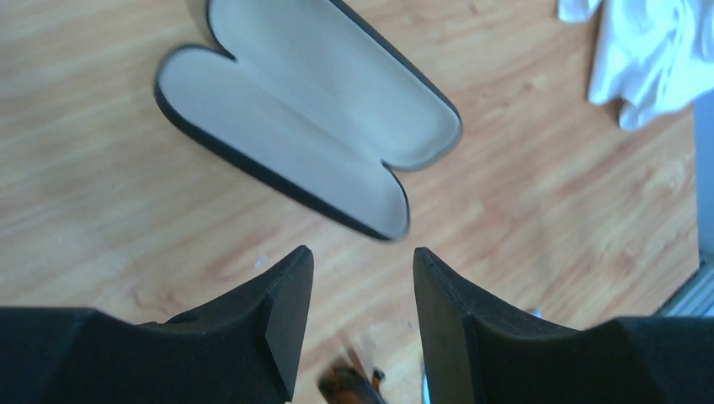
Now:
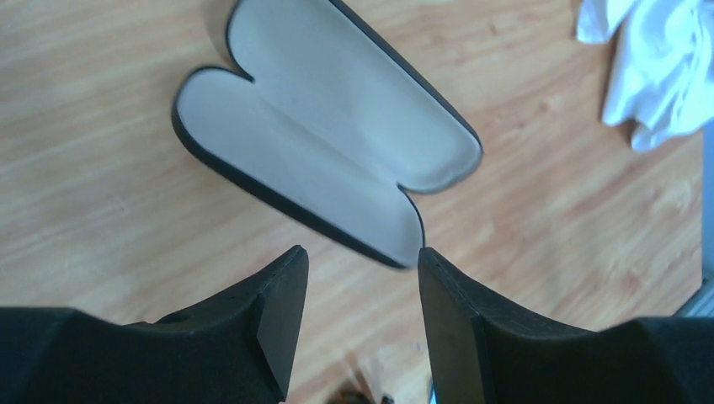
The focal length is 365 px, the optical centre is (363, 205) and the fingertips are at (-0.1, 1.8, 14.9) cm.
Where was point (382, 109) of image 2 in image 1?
[365, 89]
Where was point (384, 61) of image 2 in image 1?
[365, 39]
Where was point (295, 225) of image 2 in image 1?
[285, 200]
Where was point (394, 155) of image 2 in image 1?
[378, 133]
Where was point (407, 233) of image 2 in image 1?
[394, 210]
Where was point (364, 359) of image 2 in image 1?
[356, 336]
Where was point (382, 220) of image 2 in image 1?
[369, 198]
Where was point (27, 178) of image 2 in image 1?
[20, 154]
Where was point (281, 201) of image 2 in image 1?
[271, 176]
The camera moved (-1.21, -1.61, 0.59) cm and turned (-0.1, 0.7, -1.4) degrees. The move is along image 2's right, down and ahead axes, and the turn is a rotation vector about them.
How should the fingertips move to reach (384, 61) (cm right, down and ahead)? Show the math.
Match in image 1: (365, 39)
Lens distortion: small
Corrected for the turn = (365, 39) rotated by (0.1, -0.7, 1.4) degrees = (365, 38)
Parallax in y = 38 - 61 = -23 px
Pixels from centre = 38 - 205 = -167 px
Depth = (focal length × move down - pixels from centre × move ahead) / parallax = (365 × (-1.61) - (-167) × 0.59) / (-23) = (-587.65 - (-98.53)) / (-23) = -489.12 / (-23) = 21.3 cm
Right of the camera = (x - centre x) × depth / focal length = (384 - 363) × 21.3 / 365 = 1.2 cm
Down from the camera = (y - centre y) × depth / focal length = (61 - 205) × 21.3 / 365 = -8.4 cm
Offset = (right, down, depth) - fingertips = (1.2, -8.4, 21.3) - (-0.1, 1.8, 14.9) = (1.3, -10.2, 6.4) cm
Between the fingers? no
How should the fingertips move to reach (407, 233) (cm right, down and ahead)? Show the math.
Match in image 1: (394, 210)
Lens distortion: small
Corrected for the turn = (394, 210) rotated by (0.1, -0.7, 1.4) degrees = (389, 210)
Parallax in y = 210 - 233 = -23 px
Pixels from centre = 210 - 205 = 5 px
Depth = (focal length × move down - pixels from centre × move ahead) / parallax = (365 × (-1.61) - 5 × 0.59) / (-23) = (-587.65 - 2.95) / (-23) = -590.6 / (-23) = 25.7 cm
Right of the camera = (x - centre x) × depth / focal length = (407 - 363) × 25.7 / 365 = 3.1 cm
Down from the camera = (y - centre y) × depth / focal length = (233 - 205) × 25.7 / 365 = 2.0 cm
Offset = (right, down, depth) - fingertips = (3.1, 2.0, 25.7) - (-0.1, 1.8, 14.9) = (3.2, 0.2, 10.8) cm
Between the fingers? no
